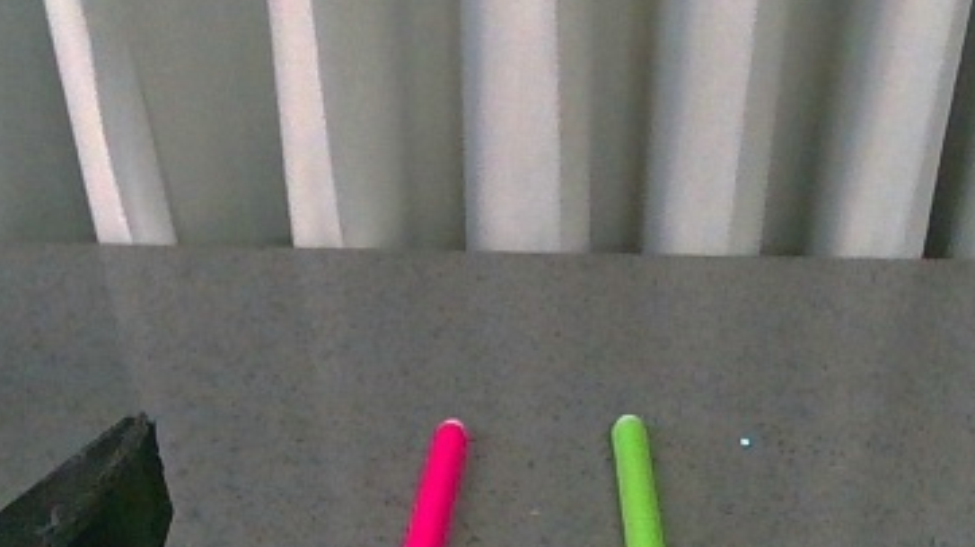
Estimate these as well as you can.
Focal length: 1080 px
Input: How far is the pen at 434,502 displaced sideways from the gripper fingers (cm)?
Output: left by 3.6 centimetres
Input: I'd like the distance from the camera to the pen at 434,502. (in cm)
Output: about 45.5 centimetres
